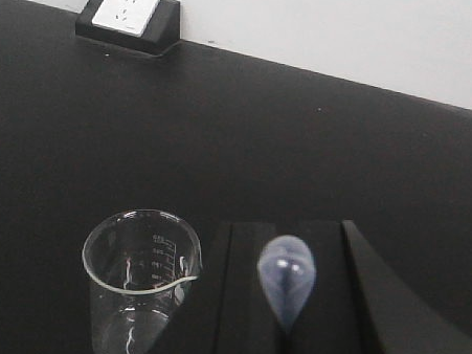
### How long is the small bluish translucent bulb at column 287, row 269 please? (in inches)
0.6

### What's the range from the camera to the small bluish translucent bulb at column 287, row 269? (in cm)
9.5

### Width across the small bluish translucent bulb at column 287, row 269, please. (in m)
0.010

